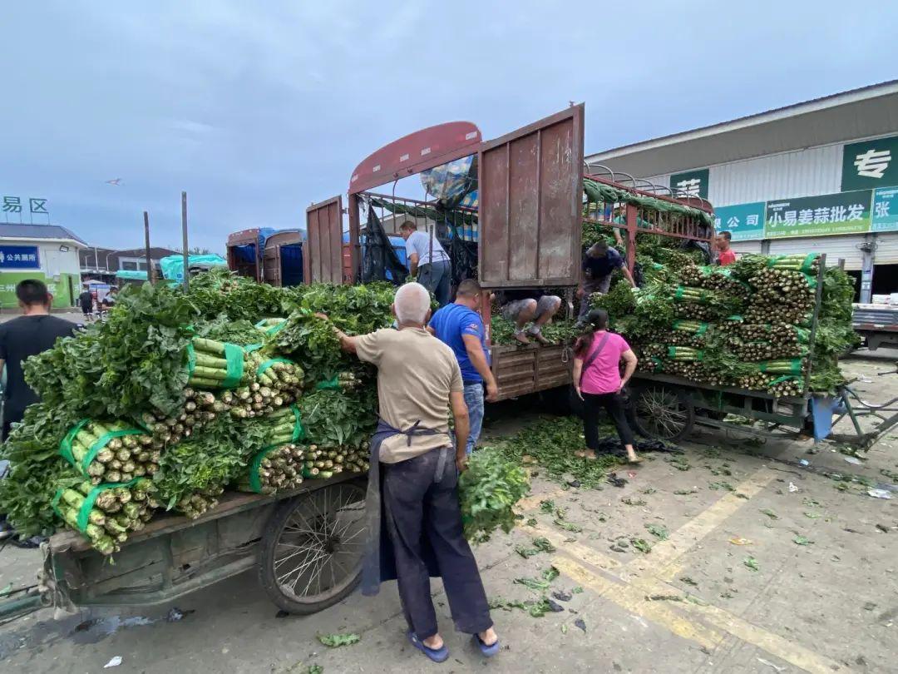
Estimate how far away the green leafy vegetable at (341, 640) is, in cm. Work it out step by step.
Edge pixels: (319, 641), (360, 638)
Actual span ~ 24.9 cm
Span in the image = sqrt((360 - 319)**2 + (641 - 638)**2) = 41 px
Focal length ~ 480 px
Distance = focal length * actual span / span in the image = 480 * 24.9 / 41 = 291.5 cm
